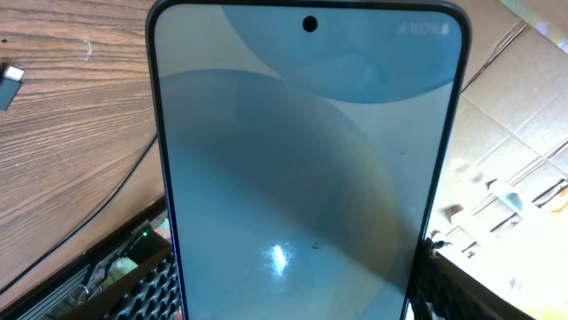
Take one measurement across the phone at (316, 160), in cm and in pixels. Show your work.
Physical size ≈ 7.6 cm
Endpoints: (161, 160), (442, 160)
Size in the image = 442 - 161 = 281 px
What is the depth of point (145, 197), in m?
0.510
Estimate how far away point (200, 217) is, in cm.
8.5
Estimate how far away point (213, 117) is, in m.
0.075
